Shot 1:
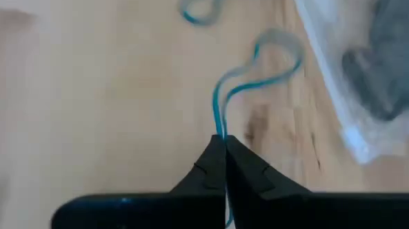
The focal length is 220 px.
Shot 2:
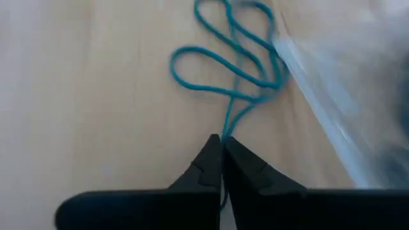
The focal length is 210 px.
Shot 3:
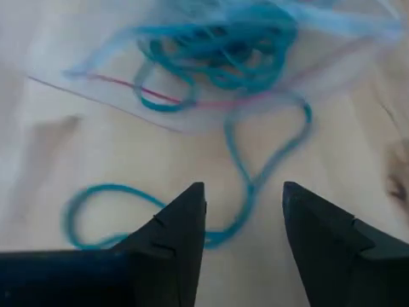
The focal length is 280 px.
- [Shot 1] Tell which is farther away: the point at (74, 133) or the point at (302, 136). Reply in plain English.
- From the camera's viewpoint, the farther of the point at (74, 133) and the point at (302, 136) is the point at (302, 136).
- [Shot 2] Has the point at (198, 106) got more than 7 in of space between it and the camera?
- nope
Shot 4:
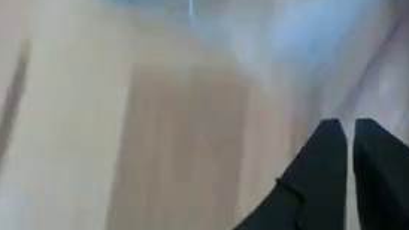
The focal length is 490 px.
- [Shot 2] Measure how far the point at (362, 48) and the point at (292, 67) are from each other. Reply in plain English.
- The point at (362, 48) and the point at (292, 67) sit about 2.6 in from each other.
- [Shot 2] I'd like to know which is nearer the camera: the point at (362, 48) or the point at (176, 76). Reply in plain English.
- Looking at the point at (362, 48) and the point at (176, 76), the camera sits closer to the point at (176, 76).
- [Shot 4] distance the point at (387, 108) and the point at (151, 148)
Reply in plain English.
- The segment joining the point at (387, 108) and the point at (151, 148) has a length of 3.2 in.
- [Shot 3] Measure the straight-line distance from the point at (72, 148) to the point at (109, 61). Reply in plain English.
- The straight-line distance between the point at (72, 148) and the point at (109, 61) is 2.2 in.
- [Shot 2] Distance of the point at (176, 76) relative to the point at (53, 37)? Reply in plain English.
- A string stretched from the point at (53, 37) to the point at (176, 76) would measure 2.9 in.
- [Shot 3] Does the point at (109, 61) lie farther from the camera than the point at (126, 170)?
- yep
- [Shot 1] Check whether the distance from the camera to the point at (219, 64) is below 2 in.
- nope
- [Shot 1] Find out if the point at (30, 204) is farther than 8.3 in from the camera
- nope
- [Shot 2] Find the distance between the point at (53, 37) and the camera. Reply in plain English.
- From where the picture was taken, the point at (53, 37) is about 4.6 in away.
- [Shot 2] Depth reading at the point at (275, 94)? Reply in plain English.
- The z-distance from the camera to the point at (275, 94) is 5.1 in.
